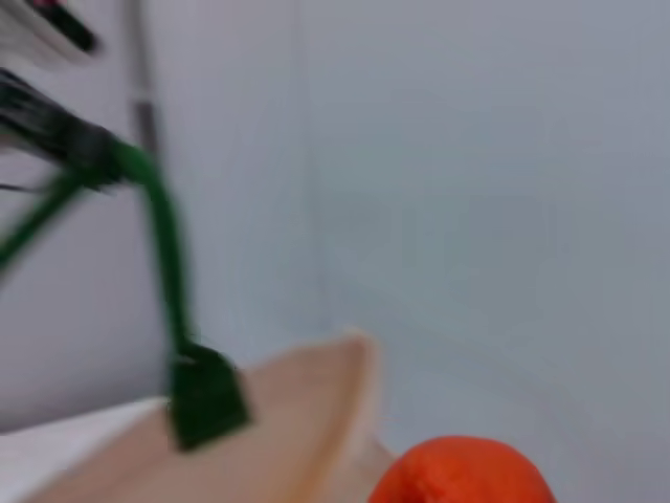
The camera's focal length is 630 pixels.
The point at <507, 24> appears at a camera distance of 15.4 inches.
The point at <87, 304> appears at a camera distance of 34.3 inches.
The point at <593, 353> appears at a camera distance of 15.6 inches.
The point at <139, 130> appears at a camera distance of 33.3 inches.
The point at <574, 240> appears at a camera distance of 15.3 inches.
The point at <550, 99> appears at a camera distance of 15.0 inches.
